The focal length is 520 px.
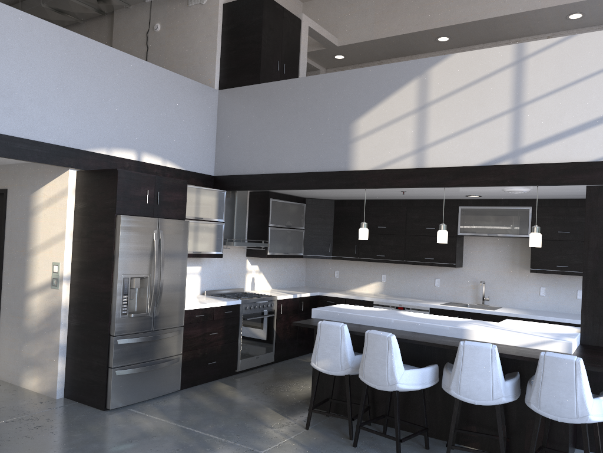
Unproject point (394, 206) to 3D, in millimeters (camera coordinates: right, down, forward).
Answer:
(1333, -397, 7457)

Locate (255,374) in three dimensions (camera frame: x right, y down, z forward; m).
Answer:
(-0.54, 1.67, 6.23)

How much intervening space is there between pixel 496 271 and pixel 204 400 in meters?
4.17

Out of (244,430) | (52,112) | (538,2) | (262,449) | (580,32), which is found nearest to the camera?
(262,449)

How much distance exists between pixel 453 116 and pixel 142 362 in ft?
12.5

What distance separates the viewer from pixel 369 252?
25.1ft

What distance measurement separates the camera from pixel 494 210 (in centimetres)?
670

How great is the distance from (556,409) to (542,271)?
3.27 m

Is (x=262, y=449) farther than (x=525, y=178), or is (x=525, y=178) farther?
(x=525, y=178)

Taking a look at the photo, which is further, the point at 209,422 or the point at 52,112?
the point at 52,112

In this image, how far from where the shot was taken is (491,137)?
190 inches

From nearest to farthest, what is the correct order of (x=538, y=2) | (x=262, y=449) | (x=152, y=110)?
(x=262, y=449), (x=152, y=110), (x=538, y=2)

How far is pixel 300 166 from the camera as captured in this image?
5.97m

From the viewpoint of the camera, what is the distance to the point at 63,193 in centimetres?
503

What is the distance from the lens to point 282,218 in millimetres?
7398

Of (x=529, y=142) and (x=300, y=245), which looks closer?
(x=529, y=142)

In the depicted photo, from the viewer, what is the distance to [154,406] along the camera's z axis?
4.89 metres

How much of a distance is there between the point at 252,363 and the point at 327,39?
4747mm

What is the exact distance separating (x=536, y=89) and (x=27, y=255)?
5147 millimetres

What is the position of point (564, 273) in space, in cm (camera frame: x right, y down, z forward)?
(314, 47, 625)

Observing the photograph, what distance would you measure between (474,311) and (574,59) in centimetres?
315

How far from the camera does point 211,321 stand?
5763mm

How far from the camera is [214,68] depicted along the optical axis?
264 inches
